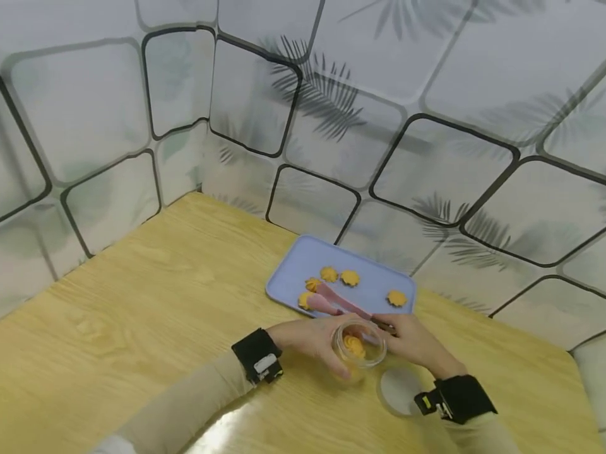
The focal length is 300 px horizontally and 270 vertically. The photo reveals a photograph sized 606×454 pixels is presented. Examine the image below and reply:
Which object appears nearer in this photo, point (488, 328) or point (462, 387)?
point (462, 387)

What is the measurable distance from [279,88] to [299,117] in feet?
0.213

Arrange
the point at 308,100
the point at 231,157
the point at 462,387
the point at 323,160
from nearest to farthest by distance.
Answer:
the point at 462,387 < the point at 308,100 < the point at 323,160 < the point at 231,157

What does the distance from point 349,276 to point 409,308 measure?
146mm

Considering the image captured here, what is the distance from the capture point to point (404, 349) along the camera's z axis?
0.475 metres

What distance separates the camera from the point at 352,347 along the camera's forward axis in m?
0.496

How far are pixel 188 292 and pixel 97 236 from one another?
20.1cm

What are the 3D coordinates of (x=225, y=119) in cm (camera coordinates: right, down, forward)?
(-15.9, -24.5, 62.1)

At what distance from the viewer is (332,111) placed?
1.774 ft

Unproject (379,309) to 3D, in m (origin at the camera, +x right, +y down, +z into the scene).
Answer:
(0.159, 0.189, 0.626)

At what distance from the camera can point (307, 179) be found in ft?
2.141

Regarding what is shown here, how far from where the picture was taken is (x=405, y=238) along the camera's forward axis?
2.157 ft

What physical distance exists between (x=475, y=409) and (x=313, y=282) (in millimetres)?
340

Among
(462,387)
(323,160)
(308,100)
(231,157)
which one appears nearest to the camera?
(462,387)

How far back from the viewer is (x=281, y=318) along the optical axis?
568 mm

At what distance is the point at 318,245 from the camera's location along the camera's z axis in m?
0.720

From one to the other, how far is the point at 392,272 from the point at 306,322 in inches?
12.70

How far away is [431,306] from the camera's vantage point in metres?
0.690

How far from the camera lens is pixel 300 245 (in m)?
0.712

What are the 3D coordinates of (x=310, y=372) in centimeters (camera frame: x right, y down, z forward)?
(1.3, 27.8, 52.2)

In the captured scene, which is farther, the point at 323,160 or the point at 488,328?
the point at 488,328

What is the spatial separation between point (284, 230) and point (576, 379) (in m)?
0.708
